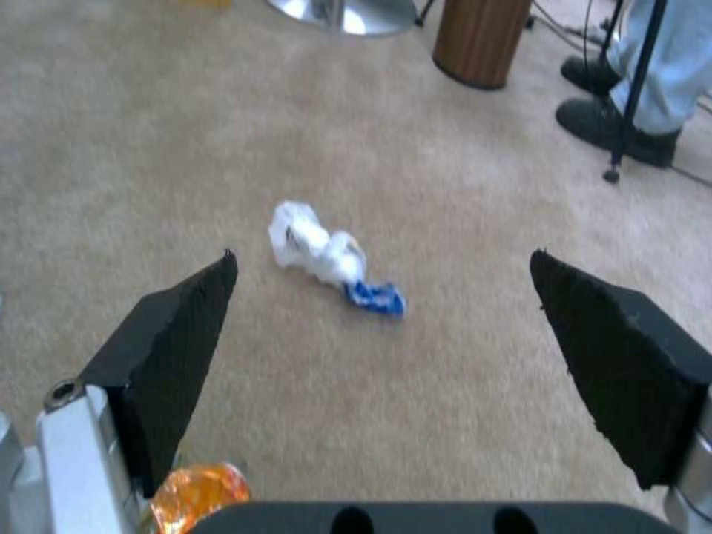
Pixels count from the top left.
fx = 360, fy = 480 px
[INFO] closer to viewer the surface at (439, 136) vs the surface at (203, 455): surface at (203, 455)
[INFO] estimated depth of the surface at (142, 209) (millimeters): 508
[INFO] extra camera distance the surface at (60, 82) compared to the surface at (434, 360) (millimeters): 200
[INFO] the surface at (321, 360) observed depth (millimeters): 424
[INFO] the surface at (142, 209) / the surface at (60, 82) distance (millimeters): 334
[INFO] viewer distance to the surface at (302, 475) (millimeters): 351
